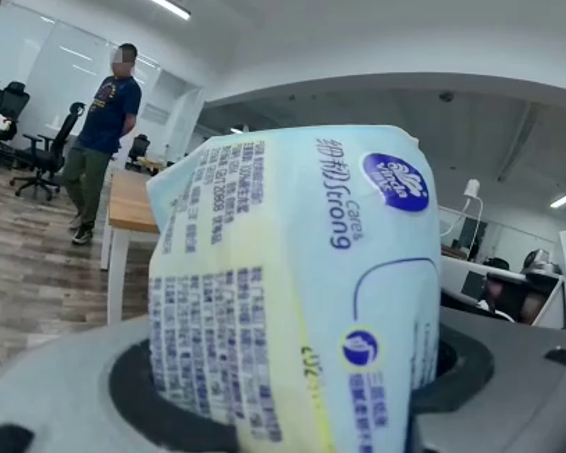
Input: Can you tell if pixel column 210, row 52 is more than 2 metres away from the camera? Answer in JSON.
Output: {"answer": true}
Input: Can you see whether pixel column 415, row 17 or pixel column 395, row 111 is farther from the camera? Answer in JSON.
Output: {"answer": "pixel column 395, row 111"}
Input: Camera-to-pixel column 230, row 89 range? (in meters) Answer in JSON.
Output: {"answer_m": 3.17}
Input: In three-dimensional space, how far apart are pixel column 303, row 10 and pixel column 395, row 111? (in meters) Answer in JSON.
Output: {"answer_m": 3.07}
